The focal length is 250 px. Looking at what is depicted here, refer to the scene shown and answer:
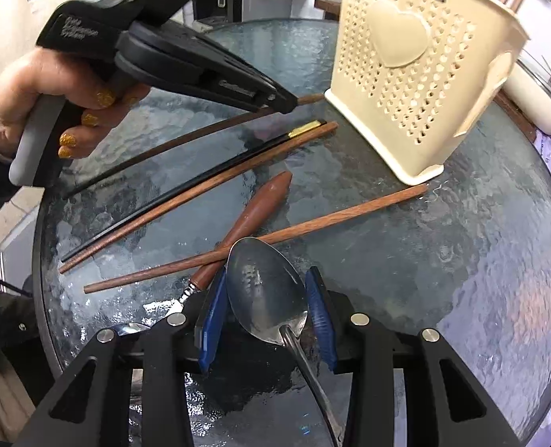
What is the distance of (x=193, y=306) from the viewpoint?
0.089m

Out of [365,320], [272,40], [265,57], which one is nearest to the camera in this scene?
[365,320]

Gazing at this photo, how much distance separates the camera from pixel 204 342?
71 mm

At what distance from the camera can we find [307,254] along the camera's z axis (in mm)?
144

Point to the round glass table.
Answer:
[485, 251]

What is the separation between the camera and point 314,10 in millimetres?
644

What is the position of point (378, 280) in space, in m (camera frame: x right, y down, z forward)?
(0.063, 0.036, 0.139)

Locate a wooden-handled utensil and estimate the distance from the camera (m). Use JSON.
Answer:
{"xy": [254, 215], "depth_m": 0.140}

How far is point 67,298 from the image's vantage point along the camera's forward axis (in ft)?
0.377

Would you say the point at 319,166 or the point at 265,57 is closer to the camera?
the point at 319,166

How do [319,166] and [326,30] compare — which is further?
[326,30]

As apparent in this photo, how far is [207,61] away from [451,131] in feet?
0.494

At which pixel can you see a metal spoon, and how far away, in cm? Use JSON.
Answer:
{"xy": [262, 294], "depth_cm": 11.2}

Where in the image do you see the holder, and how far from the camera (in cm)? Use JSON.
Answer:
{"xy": [406, 104], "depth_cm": 14.0}

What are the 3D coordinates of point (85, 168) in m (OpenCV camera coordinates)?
(-0.168, -0.046, 0.166)

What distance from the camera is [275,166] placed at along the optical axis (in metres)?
0.174

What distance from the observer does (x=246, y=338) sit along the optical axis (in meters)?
0.120

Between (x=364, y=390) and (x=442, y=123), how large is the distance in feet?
0.498

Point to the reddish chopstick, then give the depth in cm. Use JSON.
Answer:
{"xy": [306, 227], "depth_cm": 13.8}

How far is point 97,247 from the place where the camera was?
13.1cm

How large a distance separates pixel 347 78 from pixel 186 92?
0.518 feet

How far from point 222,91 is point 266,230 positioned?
0.084 metres
